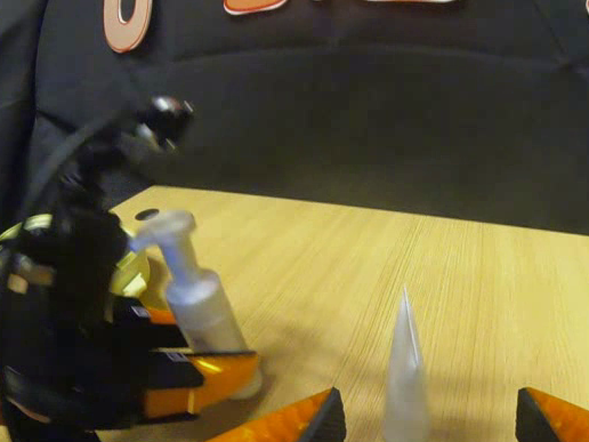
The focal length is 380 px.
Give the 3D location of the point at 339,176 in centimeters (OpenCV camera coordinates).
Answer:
(7.2, -8.3, 60.0)

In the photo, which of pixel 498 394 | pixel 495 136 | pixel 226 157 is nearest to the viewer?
pixel 498 394

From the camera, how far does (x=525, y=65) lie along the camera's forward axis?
0.354m

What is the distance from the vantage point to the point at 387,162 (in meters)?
0.542

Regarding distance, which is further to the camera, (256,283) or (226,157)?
(226,157)

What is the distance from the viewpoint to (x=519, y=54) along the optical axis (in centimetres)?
34.9

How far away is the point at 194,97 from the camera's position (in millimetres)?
630

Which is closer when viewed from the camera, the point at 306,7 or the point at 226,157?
the point at 306,7

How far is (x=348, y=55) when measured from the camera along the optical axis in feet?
1.512

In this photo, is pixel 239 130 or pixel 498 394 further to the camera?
pixel 239 130

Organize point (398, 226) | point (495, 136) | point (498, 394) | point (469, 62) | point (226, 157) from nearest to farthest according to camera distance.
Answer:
point (498, 394) < point (469, 62) < point (495, 136) < point (398, 226) < point (226, 157)

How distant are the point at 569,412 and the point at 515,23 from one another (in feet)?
1.511

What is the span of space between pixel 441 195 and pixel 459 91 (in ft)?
0.623

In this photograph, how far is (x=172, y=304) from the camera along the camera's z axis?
0.790 ft

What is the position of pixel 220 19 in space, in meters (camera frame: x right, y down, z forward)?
(-0.153, -0.359, 0.511)

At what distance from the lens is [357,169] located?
57.5 centimetres

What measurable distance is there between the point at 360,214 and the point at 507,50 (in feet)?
1.212

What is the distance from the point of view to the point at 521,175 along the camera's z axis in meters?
0.447

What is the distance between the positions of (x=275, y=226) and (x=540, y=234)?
428mm

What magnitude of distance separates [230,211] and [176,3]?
456mm

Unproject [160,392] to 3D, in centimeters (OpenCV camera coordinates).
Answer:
(-8.9, 10.8, 18.7)

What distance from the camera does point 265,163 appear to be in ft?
2.142

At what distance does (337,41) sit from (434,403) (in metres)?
0.504
